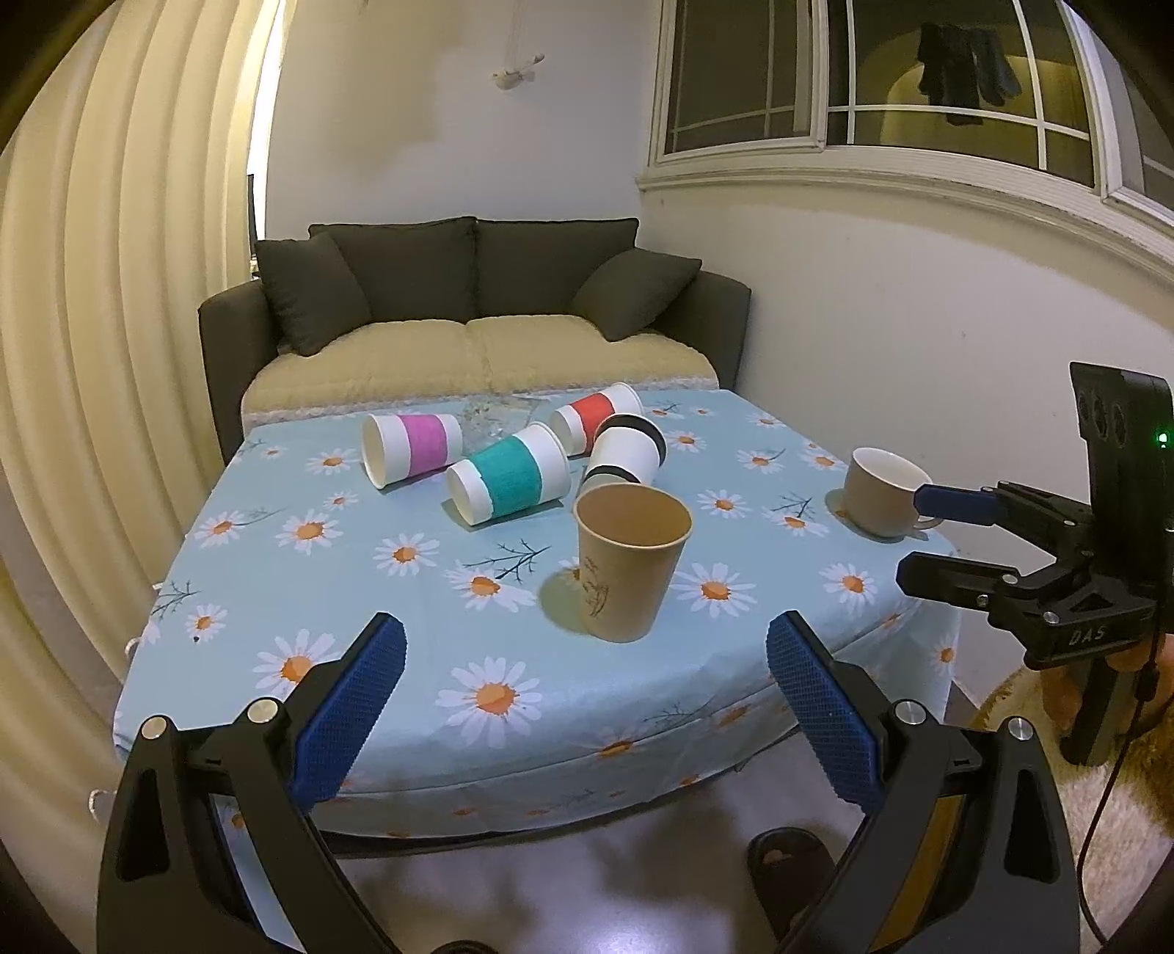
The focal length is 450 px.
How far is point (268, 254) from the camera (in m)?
0.740
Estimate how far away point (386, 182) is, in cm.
113.1
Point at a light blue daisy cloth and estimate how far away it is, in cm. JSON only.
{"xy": [515, 720], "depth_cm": 23.1}
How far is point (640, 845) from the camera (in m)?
0.473
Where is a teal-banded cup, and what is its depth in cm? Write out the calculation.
Pixel: (523, 472)
Endpoints: (493, 444), (525, 509)
Span in pixels = √((525 - 493)² + (509 - 444)²) = 72 px
Actual span ≈ 6.1 cm
Depth = focal length · actual span / span in pixels = 450 · 6.1 / 72 = 38.1 cm
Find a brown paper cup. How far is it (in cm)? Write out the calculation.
Pixel: (633, 528)
Endpoints: (630, 483), (643, 635)
Span in pixels = √((643 - 630)² + (635 - 483)²) = 153 px
Actual span ≈ 9.9 cm
Depth = focal length · actual span / span in pixels = 450 · 9.9 / 153 = 29.1 cm
